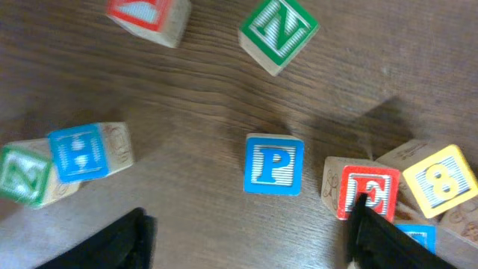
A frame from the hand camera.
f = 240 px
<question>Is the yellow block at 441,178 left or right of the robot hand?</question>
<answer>The yellow block at 441,178? right.</answer>
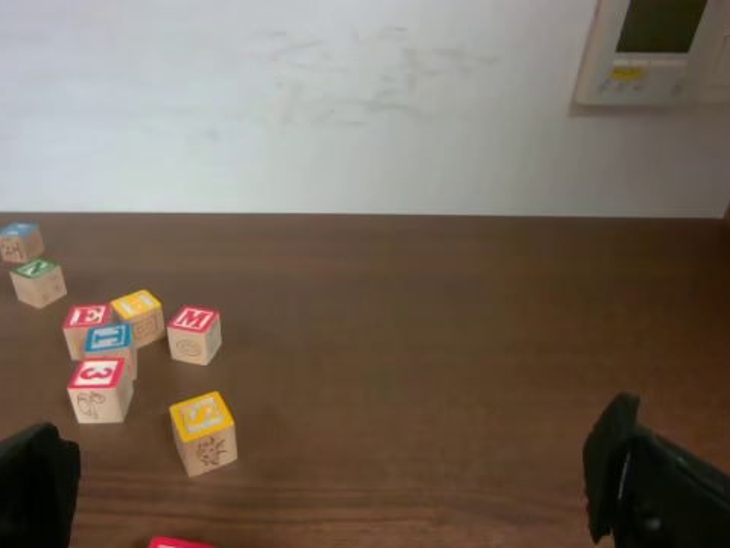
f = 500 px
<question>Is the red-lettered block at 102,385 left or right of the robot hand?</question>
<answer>The red-lettered block at 102,385? left.</answer>
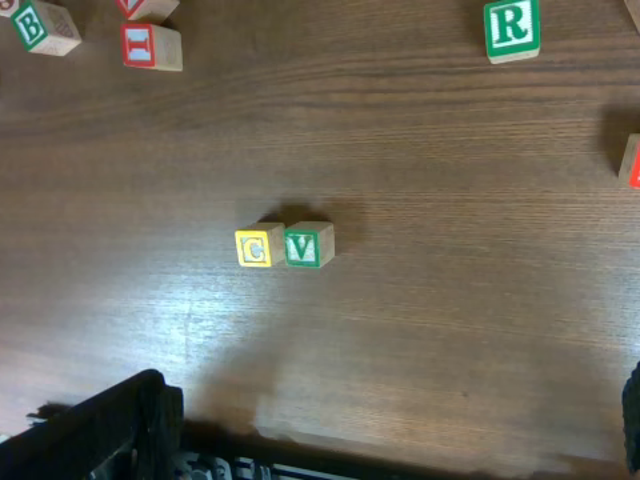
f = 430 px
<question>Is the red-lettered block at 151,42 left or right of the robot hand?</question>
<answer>The red-lettered block at 151,42? left.</answer>
